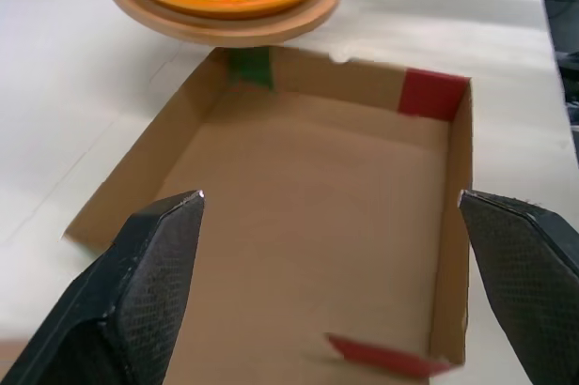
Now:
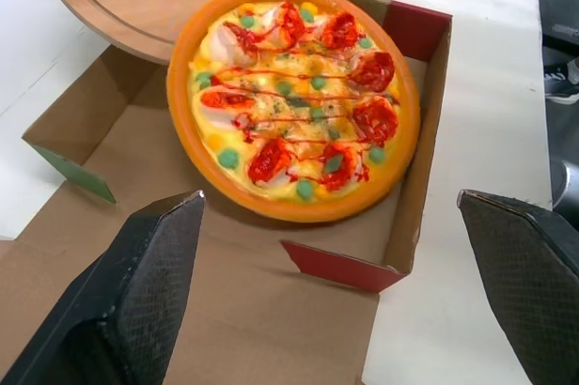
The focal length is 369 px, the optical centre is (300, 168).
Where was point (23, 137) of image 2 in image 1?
[65, 231]
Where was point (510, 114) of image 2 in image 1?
[541, 169]
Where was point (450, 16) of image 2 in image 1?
[469, 78]
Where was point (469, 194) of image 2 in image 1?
on the gripper
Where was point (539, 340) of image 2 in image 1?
on the gripper
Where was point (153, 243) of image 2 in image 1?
on the gripper
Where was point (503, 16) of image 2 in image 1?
[518, 68]
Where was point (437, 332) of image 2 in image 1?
out of view
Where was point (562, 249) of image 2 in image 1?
on the gripper
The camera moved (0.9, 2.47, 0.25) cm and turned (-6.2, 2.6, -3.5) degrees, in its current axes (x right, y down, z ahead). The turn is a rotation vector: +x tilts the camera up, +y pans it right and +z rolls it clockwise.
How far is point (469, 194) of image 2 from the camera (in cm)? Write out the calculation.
Match in image 1: it moves with the camera, so can't triangulate
Depth ≈ 9.7 cm
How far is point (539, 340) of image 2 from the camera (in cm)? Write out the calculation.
Match in image 1: it moves with the camera, so can't triangulate
Depth ≈ 6.9 cm
